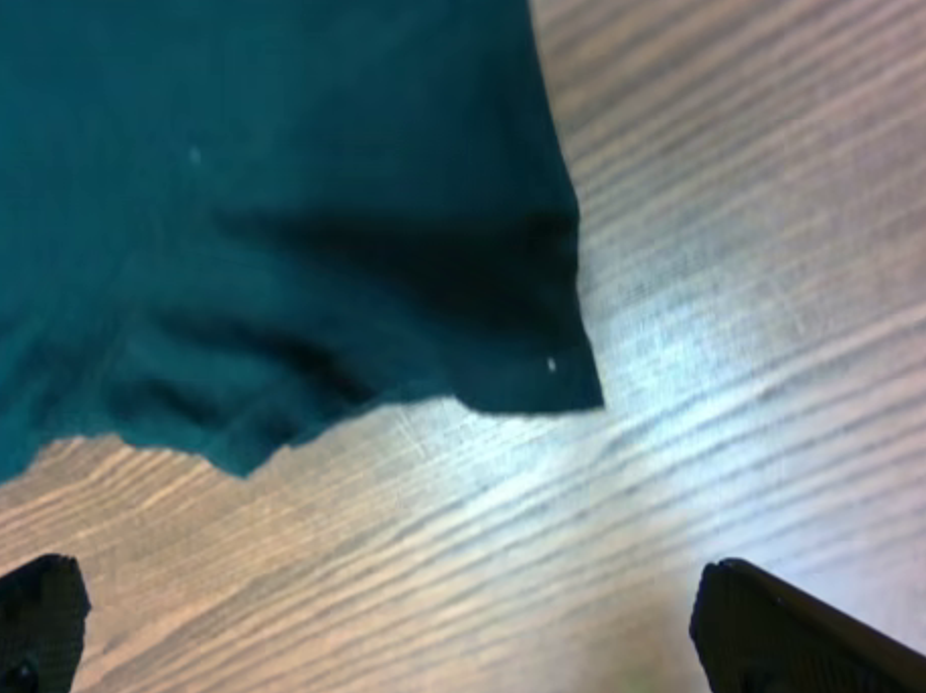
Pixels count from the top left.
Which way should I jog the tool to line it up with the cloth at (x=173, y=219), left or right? left
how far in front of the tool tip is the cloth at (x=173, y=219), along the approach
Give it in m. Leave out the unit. 0.110
